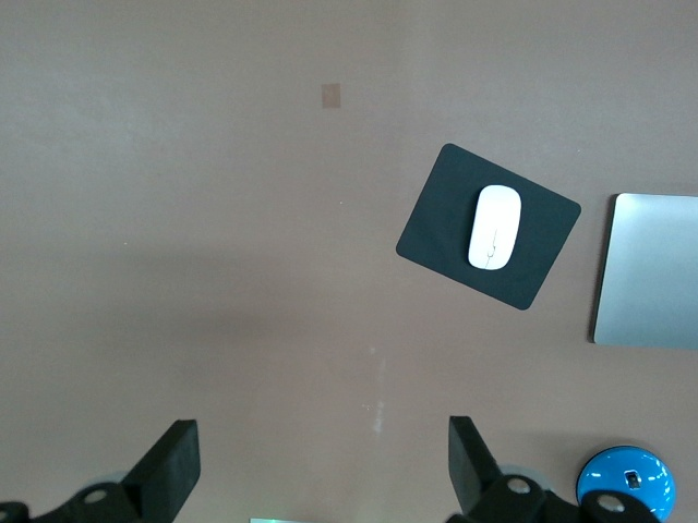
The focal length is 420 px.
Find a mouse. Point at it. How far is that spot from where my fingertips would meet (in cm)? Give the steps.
Where the fingertips would meet: pixel (325, 425), depth ≈ 16.4 cm
Mouse: pixel (497, 211), depth ≈ 55.8 cm
Forward = object depth - fingertip depth = 55.8 - 16.4 = 39.4 cm
Right of the fingertips ≈ 20.3 cm
Down from the fingertips ≈ -13.4 cm
Straight-line distance = √(forward² + right² + down²) = √(39.4² + 20.3² + (-13.4)²) = 46.3 cm
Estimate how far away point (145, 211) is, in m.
0.584
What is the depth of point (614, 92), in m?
0.544
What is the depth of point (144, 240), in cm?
59.1
